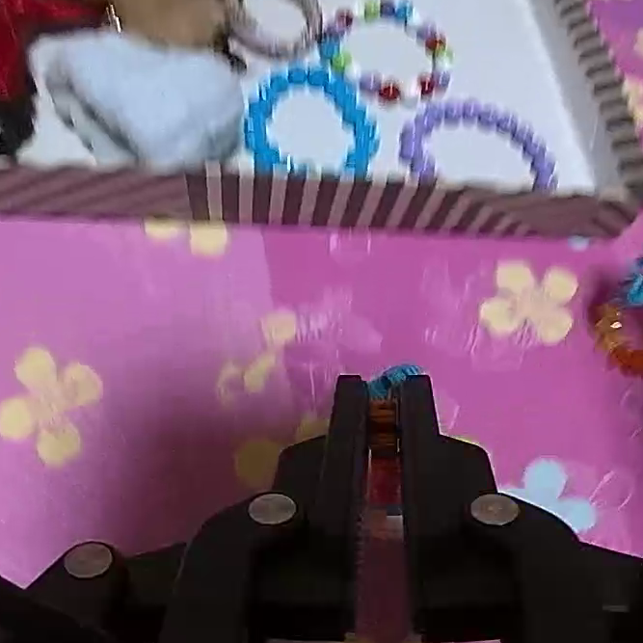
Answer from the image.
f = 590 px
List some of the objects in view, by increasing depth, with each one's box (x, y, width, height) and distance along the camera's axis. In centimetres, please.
1. blue beaded bracelet: [244, 66, 135, 110]; 23.0 cm
2. purple beaded bracelet: [399, 100, 157, 92]; 26.3 cm

